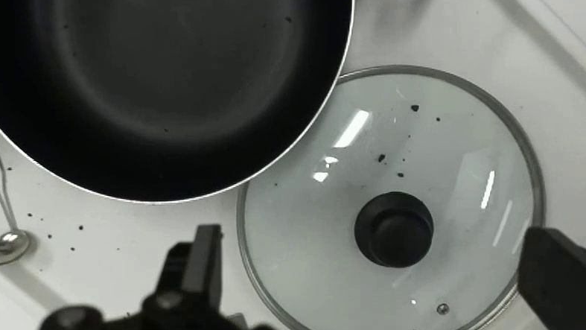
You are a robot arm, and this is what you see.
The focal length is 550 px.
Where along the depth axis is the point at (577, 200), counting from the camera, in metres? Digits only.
0.466

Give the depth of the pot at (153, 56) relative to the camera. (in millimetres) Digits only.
444

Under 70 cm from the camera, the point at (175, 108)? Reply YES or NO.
YES

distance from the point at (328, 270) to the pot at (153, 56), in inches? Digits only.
9.2

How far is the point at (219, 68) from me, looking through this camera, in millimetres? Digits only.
445

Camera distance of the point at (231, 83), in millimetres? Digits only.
446

